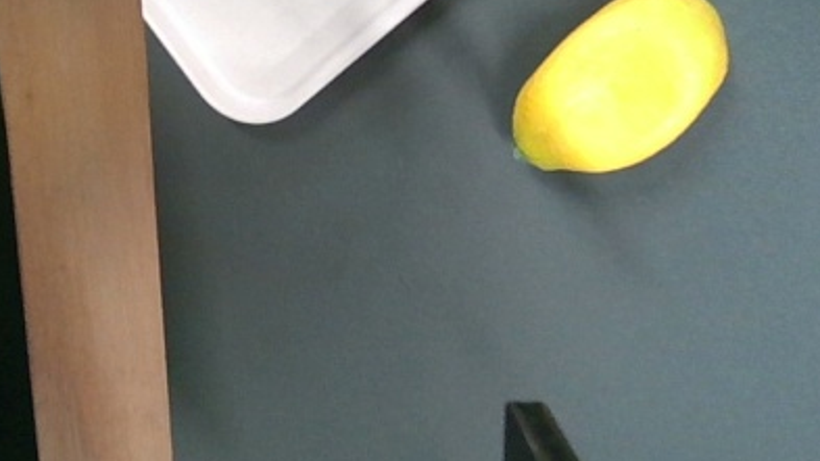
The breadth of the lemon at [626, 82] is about 0.05 meters.
